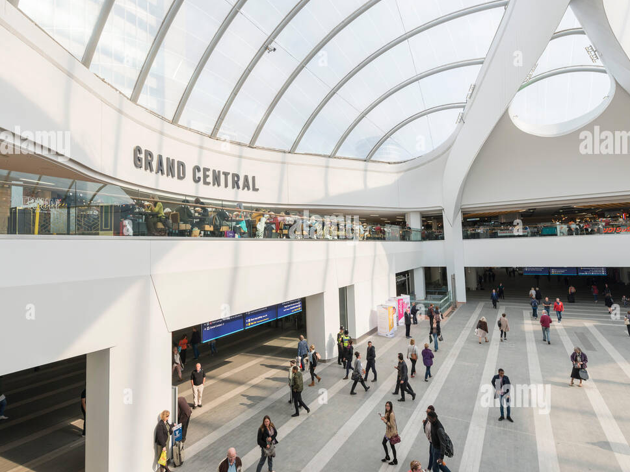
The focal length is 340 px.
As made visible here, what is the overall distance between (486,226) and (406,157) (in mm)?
8580

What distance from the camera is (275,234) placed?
11.2 meters

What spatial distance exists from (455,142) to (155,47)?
1605cm

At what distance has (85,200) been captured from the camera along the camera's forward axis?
6437 millimetres

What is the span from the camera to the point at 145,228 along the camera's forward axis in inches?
284

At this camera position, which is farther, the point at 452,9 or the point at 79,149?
the point at 452,9

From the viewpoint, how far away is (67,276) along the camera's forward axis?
5.58 m

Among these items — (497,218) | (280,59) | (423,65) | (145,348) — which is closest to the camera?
(145,348)

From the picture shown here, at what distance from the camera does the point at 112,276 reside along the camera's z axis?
20.4 ft

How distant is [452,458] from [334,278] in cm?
784

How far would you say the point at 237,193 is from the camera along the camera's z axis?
1834 cm

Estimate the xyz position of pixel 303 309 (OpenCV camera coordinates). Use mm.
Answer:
(-649, 4418, 20051)

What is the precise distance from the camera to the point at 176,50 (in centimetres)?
1427

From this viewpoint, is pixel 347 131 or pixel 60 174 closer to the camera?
pixel 60 174

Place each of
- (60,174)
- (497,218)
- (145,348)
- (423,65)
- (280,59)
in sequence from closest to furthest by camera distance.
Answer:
(145,348)
(60,174)
(280,59)
(423,65)
(497,218)

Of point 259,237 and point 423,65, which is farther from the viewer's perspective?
point 423,65

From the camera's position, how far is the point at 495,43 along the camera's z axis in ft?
48.4

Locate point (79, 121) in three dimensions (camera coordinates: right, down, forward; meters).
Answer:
(-6.63, -3.20, 10.15)

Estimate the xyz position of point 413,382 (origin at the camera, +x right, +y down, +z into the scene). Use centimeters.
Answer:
(312, 465, 1046)

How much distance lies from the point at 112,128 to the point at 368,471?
12440mm

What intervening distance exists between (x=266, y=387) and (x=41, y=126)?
9127 millimetres

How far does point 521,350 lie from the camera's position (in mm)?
12743

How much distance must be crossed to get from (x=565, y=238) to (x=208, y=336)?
22.8m
